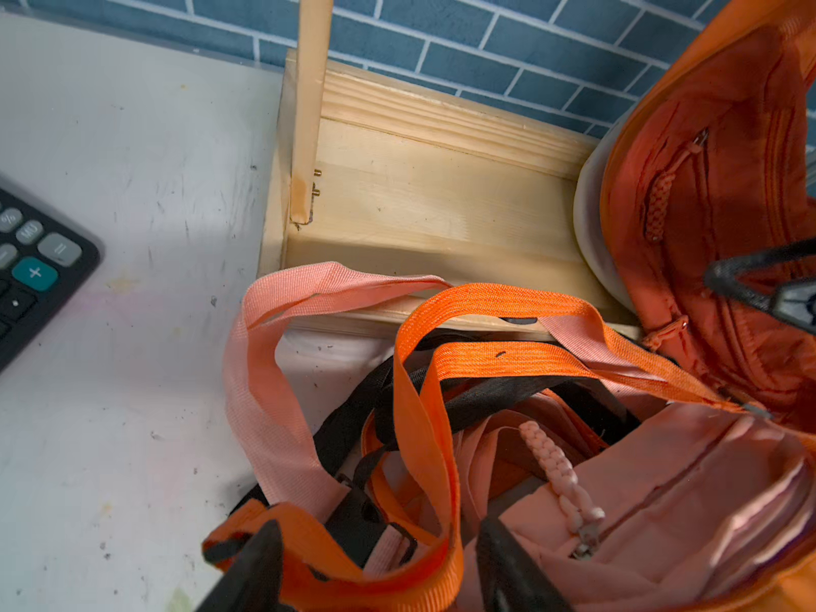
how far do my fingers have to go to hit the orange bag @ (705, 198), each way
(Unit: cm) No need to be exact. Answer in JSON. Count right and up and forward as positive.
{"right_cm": 28, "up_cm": 5, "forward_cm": 24}

